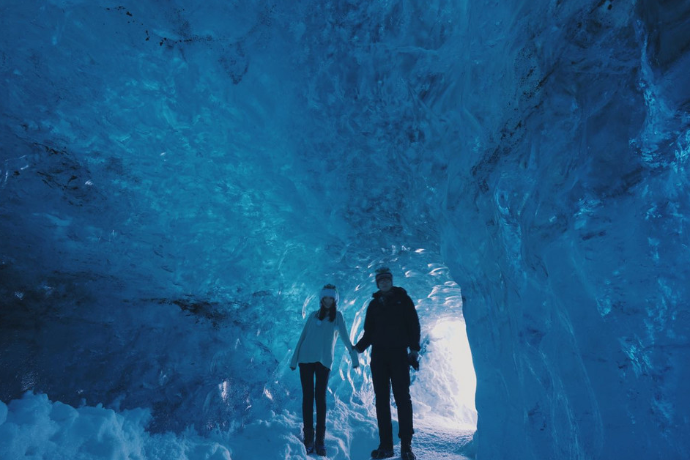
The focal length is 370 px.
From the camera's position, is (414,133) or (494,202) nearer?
(494,202)

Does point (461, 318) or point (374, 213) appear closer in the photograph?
point (374, 213)

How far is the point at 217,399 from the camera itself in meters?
4.21

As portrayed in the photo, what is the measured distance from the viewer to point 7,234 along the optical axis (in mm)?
3538

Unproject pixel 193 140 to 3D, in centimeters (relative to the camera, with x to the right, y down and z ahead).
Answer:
(-154, -91, 385)

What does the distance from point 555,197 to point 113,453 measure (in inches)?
135

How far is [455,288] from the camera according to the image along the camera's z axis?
762 centimetres

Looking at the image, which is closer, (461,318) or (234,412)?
(234,412)

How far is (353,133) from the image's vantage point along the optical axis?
415 centimetres

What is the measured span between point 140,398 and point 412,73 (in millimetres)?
4109

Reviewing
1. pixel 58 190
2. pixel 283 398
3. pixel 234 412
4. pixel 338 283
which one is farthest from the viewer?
pixel 338 283

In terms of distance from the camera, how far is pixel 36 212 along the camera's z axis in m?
3.53

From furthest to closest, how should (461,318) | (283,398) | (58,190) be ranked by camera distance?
(461,318), (283,398), (58,190)

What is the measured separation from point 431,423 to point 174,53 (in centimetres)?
640

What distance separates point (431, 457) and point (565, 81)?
10.6 ft

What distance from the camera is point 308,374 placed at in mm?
3773

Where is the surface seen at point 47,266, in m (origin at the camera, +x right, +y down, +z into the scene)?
(-3.04, 0.38, 3.86)

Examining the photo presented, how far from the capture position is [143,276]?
14.4 feet

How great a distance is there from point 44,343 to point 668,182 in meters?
4.94

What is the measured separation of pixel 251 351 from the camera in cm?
511

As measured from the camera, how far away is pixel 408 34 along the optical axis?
3.32m

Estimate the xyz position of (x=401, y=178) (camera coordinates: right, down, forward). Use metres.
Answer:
(0.70, -0.64, 4.66)

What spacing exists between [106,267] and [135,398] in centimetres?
145
